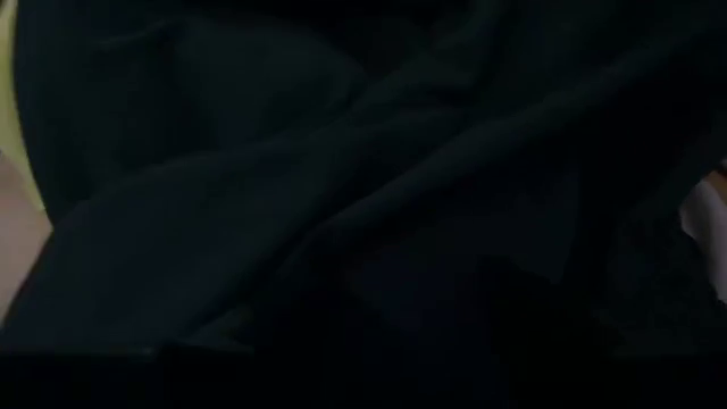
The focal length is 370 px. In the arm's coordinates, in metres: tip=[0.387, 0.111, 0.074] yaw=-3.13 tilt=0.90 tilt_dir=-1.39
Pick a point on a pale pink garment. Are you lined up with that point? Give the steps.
Pale pink garment: pixel (702, 208)
Going straight down, the gripper lands at: (401, 268)
Error right in the image ≈ 0.113 m
Error up in the image ≈ 0.033 m
Image right, in the arm's axes = (cos(yaw), sin(yaw)) = (cos(-3.13), sin(-3.13)) = (-1.000, -0.012)
Image up, in the arm's axes = (-sin(yaw), cos(yaw)) = (0.012, -1.000)
Move = error right × image right + error up × image up = 0.113 × (-1.000, -0.012) + 0.033 × (0.012, -1.000) = (-0.113, -0.034) m
Goal = tip + move = (0.387, 0.111) + (-0.113, -0.034) = (0.274, 0.077) m
Distance to move = √((-0.113)² + (-0.034)²) = 0.118 m
Lined up (within 0.02 m)? 0.118 ≥ 0.02, so no
